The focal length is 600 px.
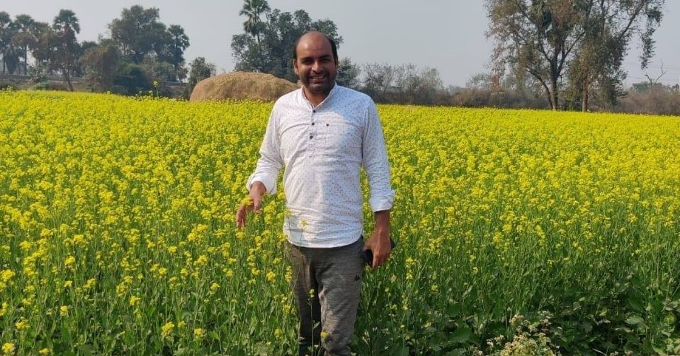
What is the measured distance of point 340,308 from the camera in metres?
2.45

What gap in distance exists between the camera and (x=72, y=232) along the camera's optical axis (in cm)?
347

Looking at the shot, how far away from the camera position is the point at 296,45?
7.79 feet

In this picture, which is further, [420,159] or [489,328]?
[420,159]

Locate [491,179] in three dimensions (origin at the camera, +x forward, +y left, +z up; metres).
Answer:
(6.72, -1.70, -0.02)

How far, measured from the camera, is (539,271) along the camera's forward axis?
3781mm

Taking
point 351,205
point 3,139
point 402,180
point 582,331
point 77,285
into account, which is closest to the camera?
point 351,205

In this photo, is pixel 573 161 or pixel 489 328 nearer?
pixel 489 328

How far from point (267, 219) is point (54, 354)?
115cm

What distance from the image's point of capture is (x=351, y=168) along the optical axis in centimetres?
242

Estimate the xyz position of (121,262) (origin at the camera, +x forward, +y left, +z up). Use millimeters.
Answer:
(3154, 1153, -444)

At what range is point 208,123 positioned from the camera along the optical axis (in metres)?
10.5

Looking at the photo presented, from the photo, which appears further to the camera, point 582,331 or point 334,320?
point 582,331

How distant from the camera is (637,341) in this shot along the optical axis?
3.44 m

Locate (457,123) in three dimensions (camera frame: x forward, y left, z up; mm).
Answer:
(14492, -2837, 1326)

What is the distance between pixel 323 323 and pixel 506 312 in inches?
50.9

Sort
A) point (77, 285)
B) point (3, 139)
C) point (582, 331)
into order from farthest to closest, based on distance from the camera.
point (3, 139)
point (582, 331)
point (77, 285)

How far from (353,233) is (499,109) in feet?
79.8

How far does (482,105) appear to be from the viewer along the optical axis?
33.4m

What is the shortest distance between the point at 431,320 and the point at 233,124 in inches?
326

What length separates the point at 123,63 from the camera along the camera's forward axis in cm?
5209

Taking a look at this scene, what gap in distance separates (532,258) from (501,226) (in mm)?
644

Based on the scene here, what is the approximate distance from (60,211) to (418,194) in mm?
2442
